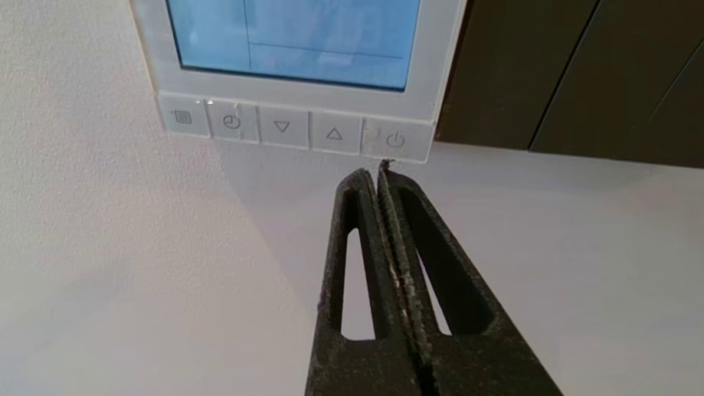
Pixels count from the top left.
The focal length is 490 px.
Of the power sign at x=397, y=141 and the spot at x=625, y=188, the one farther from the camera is the spot at x=625, y=188.
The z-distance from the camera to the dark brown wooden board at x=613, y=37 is 12.8 cm.
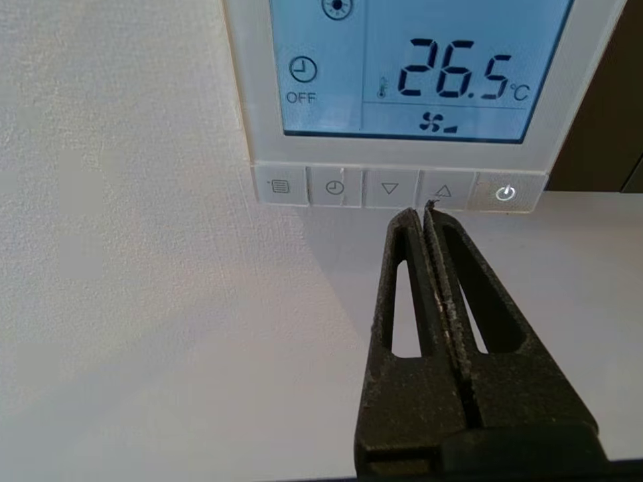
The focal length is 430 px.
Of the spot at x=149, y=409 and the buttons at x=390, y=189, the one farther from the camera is the spot at x=149, y=409.
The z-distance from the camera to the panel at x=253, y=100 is 11.0 cm.
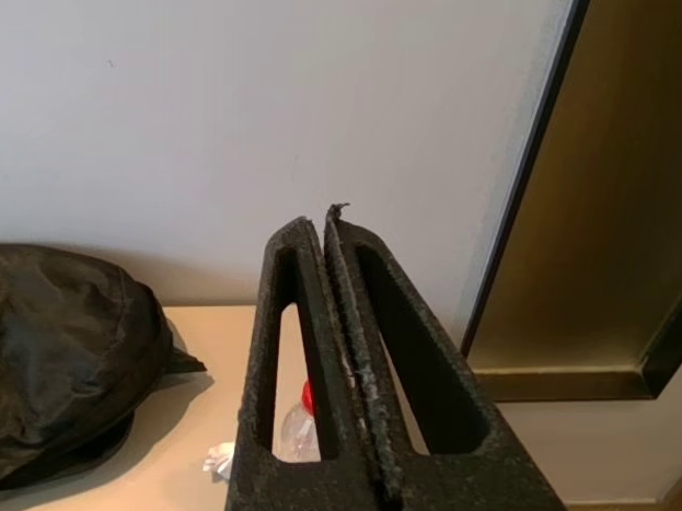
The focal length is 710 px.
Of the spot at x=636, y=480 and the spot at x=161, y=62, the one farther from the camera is the spot at x=636, y=480.
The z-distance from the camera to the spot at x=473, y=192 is 71.7 cm.
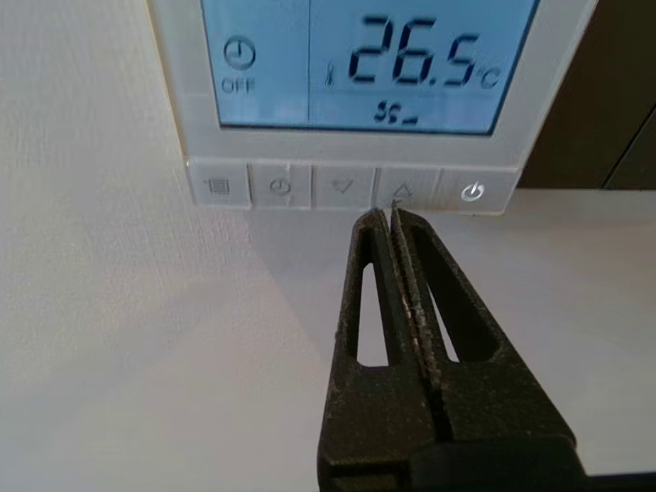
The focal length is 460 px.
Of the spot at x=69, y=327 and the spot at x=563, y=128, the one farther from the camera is the spot at x=69, y=327.
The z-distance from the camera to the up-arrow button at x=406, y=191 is 11.6 cm.
